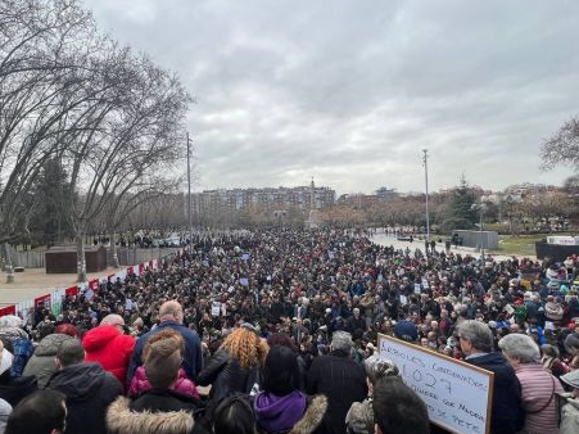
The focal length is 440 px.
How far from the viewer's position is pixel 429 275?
1943 centimetres

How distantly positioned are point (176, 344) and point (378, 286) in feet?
47.4

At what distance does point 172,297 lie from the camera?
15134 mm

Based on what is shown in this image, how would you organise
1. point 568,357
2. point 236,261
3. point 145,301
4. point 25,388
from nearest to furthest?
point 25,388 → point 568,357 → point 145,301 → point 236,261

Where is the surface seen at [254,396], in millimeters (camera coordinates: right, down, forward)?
(-234, 1189, 2917)

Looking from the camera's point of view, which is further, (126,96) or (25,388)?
(126,96)

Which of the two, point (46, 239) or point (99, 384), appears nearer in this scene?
point (99, 384)

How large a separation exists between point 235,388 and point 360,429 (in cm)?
90

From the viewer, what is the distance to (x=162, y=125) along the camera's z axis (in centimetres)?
2536

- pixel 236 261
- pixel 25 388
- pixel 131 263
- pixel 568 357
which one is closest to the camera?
pixel 25 388

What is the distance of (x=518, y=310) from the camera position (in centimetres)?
1192

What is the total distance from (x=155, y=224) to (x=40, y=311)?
5635 centimetres

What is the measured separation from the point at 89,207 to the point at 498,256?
99.2 ft

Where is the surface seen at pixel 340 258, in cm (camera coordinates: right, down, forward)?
(296, 246, 2629)

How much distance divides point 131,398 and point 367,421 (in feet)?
4.83

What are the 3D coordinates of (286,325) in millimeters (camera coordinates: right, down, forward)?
(-77, 2571, 10482)

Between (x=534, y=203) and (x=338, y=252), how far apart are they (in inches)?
1641

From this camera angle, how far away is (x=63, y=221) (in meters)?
42.1

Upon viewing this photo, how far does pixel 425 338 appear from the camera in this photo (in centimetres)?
906

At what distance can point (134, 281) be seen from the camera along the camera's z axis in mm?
19592

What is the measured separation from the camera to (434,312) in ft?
41.7

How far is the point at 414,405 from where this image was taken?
2310mm

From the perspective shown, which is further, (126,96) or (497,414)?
(126,96)
